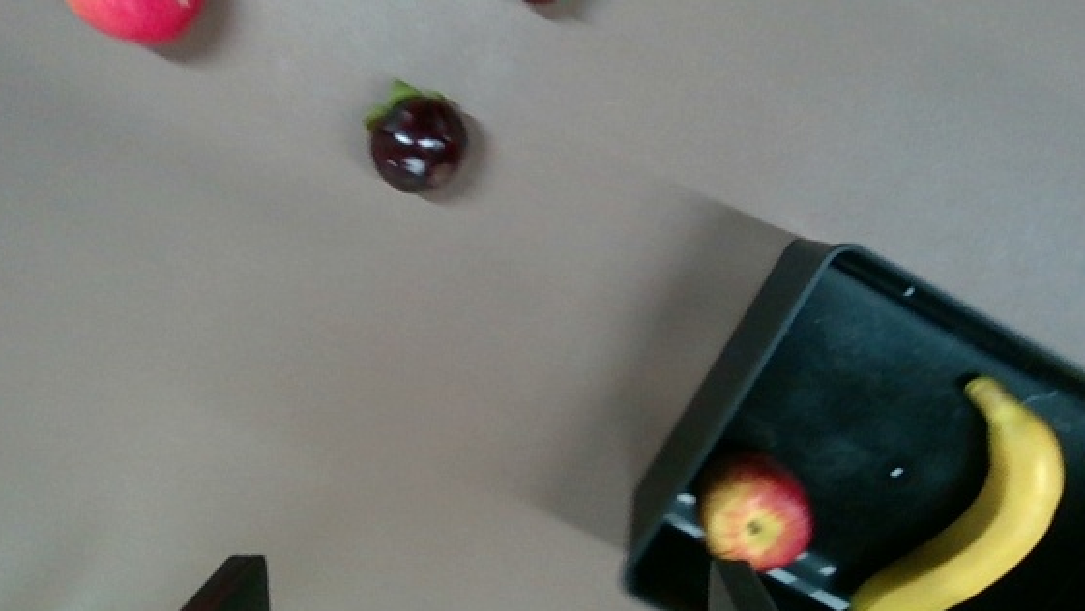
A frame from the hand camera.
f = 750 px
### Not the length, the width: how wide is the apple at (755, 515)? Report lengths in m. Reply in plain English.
To fit around the apple at (755, 515), the fingers should spread 0.070m.

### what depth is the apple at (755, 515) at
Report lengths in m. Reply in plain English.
Seen from the camera, the apple at (755, 515) lies at a depth of 0.466m.

